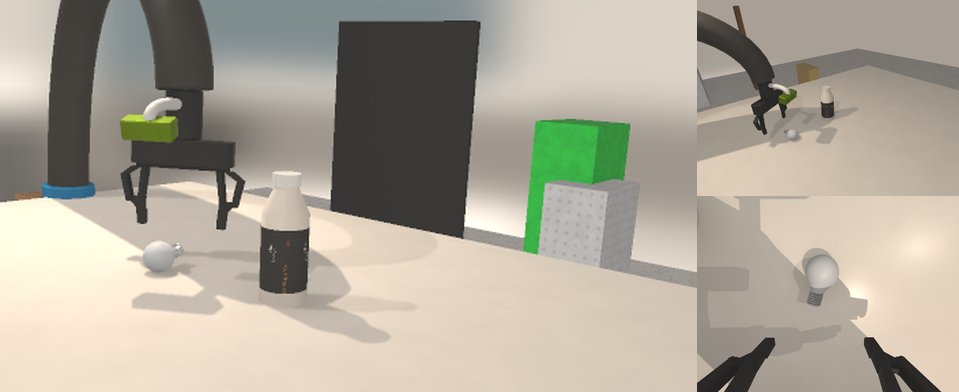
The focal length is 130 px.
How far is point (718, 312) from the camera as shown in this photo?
0.17m

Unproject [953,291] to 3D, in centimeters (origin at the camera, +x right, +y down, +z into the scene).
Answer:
(16.1, -0.3, 16.1)

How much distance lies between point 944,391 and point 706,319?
14.77 inches

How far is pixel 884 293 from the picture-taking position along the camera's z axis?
16.2 centimetres

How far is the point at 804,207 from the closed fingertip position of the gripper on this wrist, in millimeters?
147

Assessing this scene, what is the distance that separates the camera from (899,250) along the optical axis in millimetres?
150

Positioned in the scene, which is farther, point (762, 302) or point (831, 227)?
point (762, 302)

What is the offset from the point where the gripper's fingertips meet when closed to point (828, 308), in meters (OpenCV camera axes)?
(0.009, -0.031, 0.034)

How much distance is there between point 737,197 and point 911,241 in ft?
0.66

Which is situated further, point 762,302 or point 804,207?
point 762,302

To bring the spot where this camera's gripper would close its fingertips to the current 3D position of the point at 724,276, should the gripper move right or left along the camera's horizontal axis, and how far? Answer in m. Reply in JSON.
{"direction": "left", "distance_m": 0.121}

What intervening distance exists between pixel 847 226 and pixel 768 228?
0.09m

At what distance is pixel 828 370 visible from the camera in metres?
0.19

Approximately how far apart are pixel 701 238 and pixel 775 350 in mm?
168

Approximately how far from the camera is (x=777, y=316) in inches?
6.71

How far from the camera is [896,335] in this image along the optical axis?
0.581ft

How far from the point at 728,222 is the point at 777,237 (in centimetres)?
5.7

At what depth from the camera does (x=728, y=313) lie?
0.556 feet

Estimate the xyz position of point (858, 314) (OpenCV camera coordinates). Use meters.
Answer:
(0.041, 0.027, 0.169)

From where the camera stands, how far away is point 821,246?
148 mm

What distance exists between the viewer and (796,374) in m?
0.19

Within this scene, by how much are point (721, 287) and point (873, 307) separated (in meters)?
0.20

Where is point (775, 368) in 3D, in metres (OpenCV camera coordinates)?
(-0.080, 0.114, 0.191)
